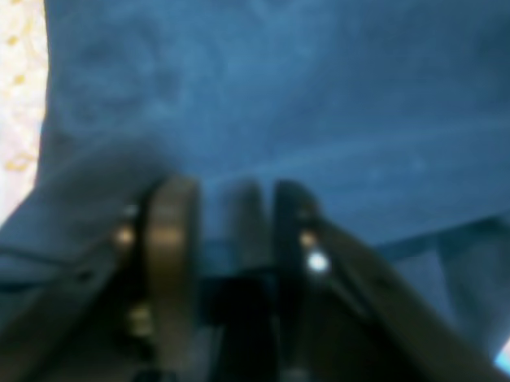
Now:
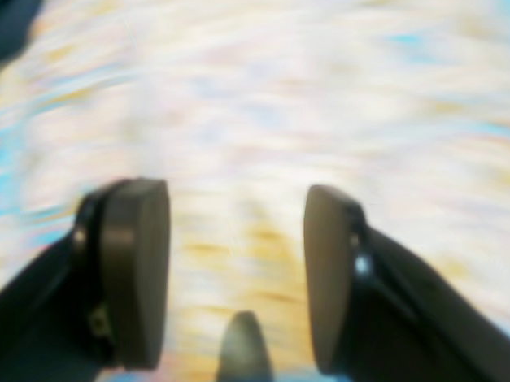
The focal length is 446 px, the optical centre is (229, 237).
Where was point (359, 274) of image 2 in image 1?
on the gripper
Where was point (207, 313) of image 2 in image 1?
hidden
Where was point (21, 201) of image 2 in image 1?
out of view
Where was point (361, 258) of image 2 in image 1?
on the gripper
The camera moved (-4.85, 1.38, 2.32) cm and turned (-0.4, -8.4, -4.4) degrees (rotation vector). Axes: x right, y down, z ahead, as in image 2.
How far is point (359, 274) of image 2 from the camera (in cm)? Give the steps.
Same point in image 1: it moves with the camera, so can't triangulate
Depth by eye ≈ 8.2 cm
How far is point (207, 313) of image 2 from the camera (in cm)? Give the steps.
Same point in image 1: hidden, so can't triangulate
Depth by eye ≈ 19.2 cm
